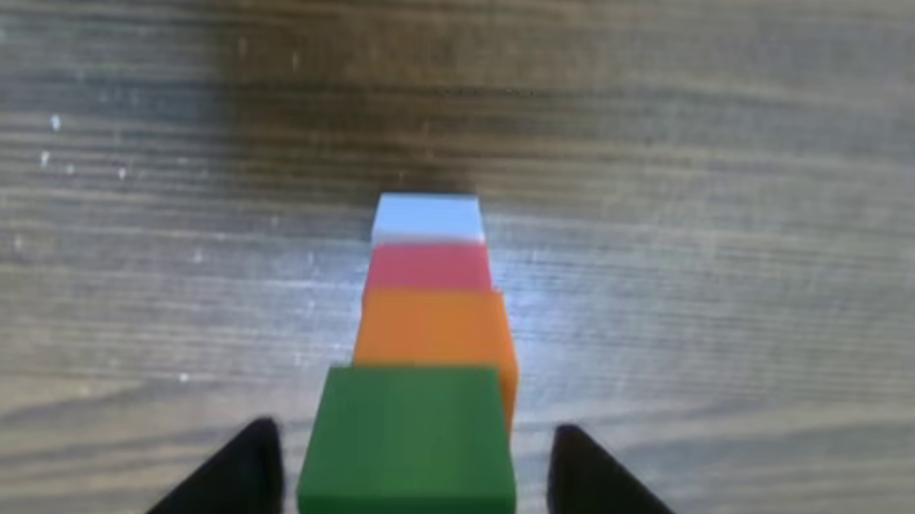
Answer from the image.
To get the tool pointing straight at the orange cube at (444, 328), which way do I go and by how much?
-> 0.5 centimetres right, then 1.2 centimetres up.
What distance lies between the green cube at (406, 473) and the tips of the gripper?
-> 2.2 centimetres.
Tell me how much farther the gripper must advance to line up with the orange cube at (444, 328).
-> 1.8 centimetres.
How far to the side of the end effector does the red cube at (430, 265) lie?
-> 0.3 centimetres right.
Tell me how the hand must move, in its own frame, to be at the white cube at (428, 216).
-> 0.3 centimetres right, then 1.2 centimetres up, then 6.7 centimetres forward.
